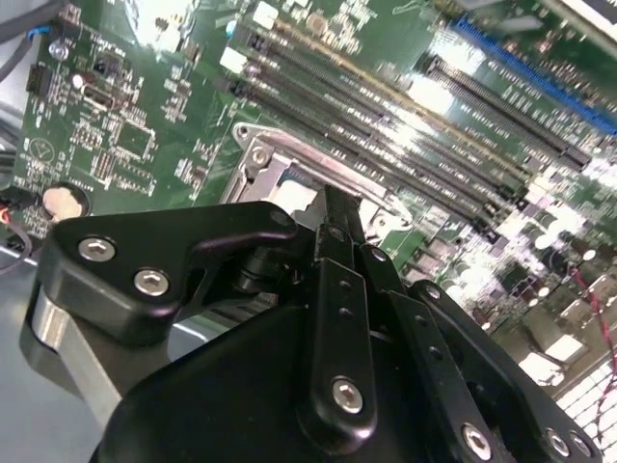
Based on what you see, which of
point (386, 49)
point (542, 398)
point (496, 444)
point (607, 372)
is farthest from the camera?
point (607, 372)

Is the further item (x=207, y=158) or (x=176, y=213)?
(x=207, y=158)

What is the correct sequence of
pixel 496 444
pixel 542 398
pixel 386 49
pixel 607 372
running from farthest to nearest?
pixel 607 372 → pixel 386 49 → pixel 542 398 → pixel 496 444

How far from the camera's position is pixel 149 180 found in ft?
0.650

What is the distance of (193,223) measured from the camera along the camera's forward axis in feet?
0.300

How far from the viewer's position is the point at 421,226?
20.5cm

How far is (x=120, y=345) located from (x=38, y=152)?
174 mm

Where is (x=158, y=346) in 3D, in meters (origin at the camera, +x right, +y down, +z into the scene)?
(-0.028, 0.022, 0.071)

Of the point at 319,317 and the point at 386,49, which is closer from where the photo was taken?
the point at 319,317

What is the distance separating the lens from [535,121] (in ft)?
0.559

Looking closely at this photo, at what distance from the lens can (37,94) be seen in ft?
0.581

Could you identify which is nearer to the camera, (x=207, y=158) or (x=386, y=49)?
(x=386, y=49)

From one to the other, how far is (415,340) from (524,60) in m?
0.129

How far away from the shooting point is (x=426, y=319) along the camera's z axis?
9.5 cm

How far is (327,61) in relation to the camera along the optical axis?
6.65 inches

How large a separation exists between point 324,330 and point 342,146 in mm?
127

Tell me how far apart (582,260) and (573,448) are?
6.56 inches

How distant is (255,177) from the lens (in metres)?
0.188

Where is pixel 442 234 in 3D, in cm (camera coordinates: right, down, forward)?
(7.3, 0.3, 20.6)

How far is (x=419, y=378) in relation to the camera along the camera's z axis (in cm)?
7.6

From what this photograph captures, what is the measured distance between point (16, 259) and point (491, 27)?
0.256 m

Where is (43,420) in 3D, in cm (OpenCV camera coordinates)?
(-18.7, 13.6, 26.8)
